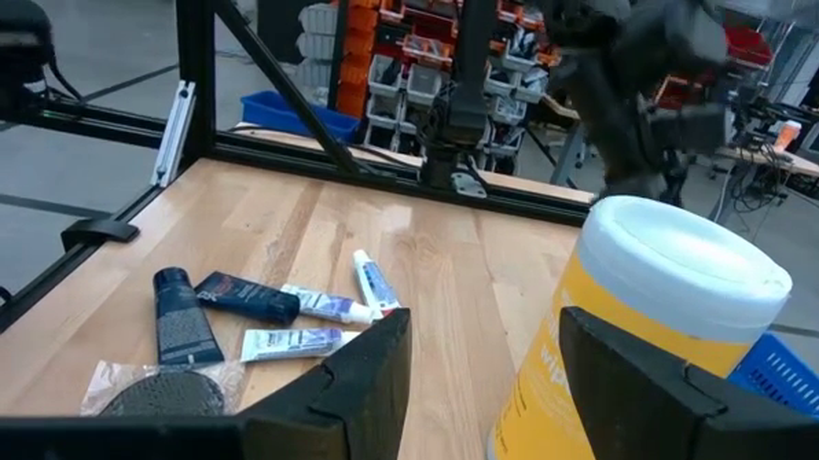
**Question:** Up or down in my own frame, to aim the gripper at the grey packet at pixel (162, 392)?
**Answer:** In the gripper's frame, pointing straight at the grey packet at pixel (162, 392) requires the gripper to move down.

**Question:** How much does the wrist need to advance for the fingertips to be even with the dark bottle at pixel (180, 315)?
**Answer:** 22.8 cm or so.

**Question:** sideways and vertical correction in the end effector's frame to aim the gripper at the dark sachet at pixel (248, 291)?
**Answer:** In gripper coordinates, pointing the fingers straight at the dark sachet at pixel (248, 291) calls for a shift of 19.0 cm to the left and 12.5 cm down.

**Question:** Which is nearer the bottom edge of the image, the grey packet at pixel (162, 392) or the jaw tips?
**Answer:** The grey packet at pixel (162, 392) is nearer the bottom of the image than the jaw tips.

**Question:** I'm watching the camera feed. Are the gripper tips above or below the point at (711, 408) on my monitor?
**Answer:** In the picture, the gripper tips are above the point at (711, 408).

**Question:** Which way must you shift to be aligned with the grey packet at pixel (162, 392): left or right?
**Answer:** Pretty sure it's left.

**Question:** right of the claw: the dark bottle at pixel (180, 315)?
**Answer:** no

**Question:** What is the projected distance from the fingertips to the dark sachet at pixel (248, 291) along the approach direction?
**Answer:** Around 27.4 cm forward.

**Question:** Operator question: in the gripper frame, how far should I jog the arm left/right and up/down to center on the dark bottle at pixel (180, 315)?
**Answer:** In the end effector's frame, pointing the fingers straight at the dark bottle at pixel (180, 315) calls for a shift of 22.8 cm to the left and 12.5 cm down.

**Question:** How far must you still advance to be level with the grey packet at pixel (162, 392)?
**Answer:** Approx. 16.3 cm.

